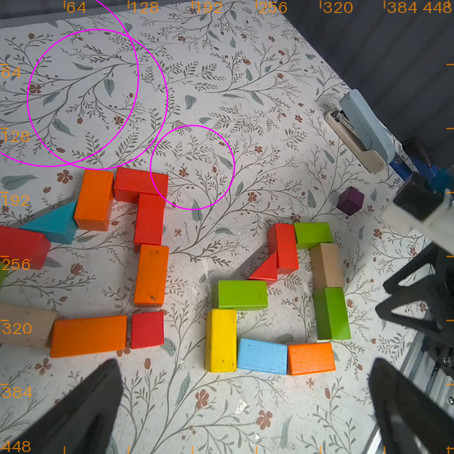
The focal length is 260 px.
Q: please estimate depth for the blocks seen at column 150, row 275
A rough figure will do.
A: Its depth is about 27 cm.
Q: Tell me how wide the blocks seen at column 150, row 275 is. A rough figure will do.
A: About 3 cm.
